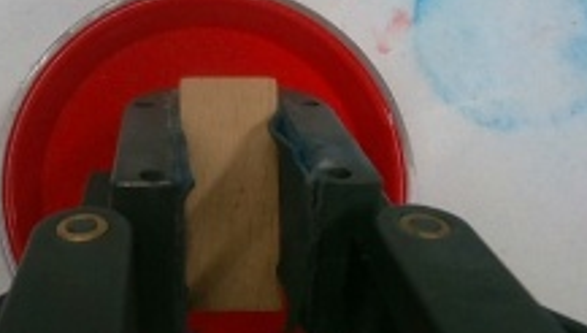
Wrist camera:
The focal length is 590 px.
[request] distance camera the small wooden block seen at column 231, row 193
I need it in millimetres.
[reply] 98 mm
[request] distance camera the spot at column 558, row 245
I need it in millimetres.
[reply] 133 mm
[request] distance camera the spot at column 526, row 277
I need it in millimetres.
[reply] 132 mm
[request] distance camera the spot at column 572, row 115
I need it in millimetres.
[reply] 137 mm
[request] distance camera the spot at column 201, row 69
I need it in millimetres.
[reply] 113 mm
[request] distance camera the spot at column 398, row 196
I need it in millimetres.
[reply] 113 mm
